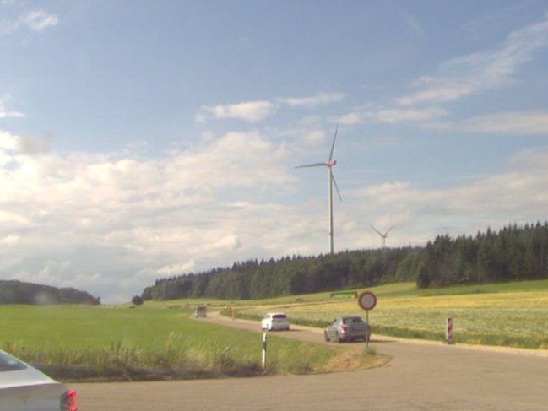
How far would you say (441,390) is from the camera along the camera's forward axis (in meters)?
17.2

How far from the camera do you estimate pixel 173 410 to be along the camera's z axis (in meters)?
13.5

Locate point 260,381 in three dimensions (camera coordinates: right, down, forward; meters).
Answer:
(-0.35, 4.24, 20.47)

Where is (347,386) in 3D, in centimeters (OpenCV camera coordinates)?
(165, 393, 1855)

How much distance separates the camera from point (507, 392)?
1670 centimetres

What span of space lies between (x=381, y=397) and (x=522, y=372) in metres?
8.49

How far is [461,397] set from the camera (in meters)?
15.4

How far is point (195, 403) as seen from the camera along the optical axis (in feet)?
48.3

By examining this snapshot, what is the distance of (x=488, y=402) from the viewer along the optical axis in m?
14.4

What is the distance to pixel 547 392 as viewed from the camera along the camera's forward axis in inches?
649

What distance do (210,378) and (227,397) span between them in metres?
5.71

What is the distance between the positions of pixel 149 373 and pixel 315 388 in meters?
5.53

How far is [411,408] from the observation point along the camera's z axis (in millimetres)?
13685

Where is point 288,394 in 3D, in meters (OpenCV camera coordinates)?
(0.29, 3.64, 16.30)

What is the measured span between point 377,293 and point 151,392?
696 inches

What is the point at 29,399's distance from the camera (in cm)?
530

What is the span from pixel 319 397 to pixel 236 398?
1595 mm
